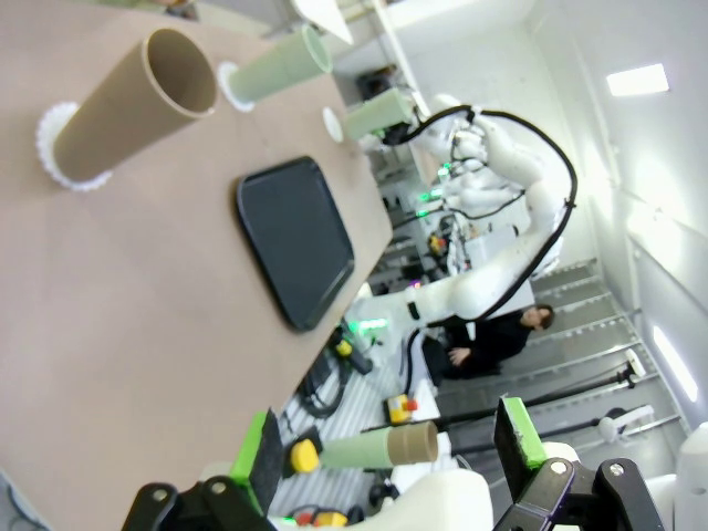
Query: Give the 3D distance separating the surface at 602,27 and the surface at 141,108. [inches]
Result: Roughly 156.9 in.
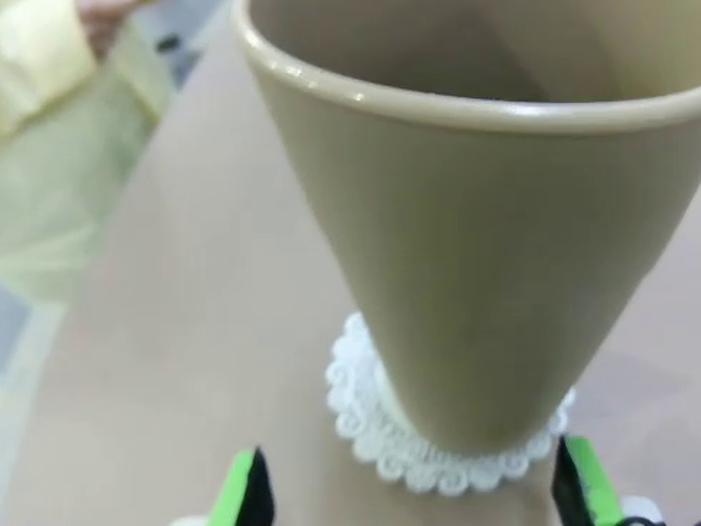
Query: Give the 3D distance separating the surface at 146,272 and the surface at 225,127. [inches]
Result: Roughly 4.5 in.
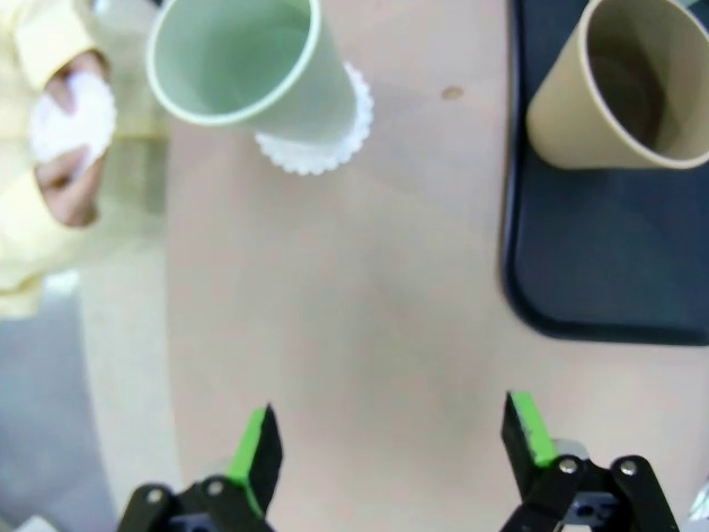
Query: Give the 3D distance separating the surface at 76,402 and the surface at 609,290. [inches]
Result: Roughly 80.4 in.
